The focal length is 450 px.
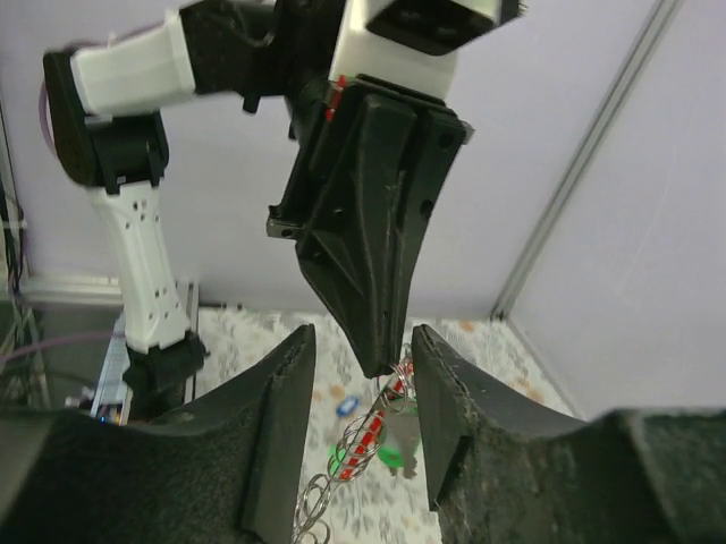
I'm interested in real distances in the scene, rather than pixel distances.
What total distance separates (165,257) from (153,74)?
0.23 m

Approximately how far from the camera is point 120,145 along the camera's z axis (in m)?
0.44

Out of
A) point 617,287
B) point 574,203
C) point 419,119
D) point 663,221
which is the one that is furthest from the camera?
point 574,203

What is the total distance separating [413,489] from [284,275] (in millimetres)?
483

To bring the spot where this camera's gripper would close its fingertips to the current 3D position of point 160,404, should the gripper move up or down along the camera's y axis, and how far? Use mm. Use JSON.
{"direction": "down", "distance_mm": 152}

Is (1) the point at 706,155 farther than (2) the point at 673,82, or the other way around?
(2) the point at 673,82

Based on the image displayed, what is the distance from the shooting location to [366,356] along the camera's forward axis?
0.665 feet

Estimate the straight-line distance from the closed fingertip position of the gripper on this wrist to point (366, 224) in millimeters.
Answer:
64

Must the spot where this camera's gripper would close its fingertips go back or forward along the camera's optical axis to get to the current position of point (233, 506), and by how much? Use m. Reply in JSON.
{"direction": "back", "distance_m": 0.086}

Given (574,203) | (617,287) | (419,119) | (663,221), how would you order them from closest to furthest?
1. (419,119)
2. (663,221)
3. (617,287)
4. (574,203)

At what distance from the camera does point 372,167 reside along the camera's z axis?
0.19 m

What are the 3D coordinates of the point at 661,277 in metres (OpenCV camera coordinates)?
(0.508, 0.000, 0.758)

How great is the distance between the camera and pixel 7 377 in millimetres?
615

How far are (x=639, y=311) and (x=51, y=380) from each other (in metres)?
0.96

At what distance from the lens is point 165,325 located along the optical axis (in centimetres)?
53.1

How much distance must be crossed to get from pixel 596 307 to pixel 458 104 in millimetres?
480

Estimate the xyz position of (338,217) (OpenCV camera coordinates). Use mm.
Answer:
(-14, -30, 222)

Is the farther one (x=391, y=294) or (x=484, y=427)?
(x=391, y=294)

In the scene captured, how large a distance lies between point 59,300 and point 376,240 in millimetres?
786

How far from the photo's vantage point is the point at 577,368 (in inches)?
35.81

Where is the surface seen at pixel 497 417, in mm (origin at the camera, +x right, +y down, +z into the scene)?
(21, 23, 72)

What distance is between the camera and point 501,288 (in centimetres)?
111.0

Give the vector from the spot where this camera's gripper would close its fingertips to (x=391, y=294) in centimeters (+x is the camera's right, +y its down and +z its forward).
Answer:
(1.2, -1.1, 5.5)

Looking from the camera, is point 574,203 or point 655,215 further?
point 574,203

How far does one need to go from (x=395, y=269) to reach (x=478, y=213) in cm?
79.1

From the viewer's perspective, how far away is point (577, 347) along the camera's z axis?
0.91m

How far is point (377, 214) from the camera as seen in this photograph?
19.9 centimetres
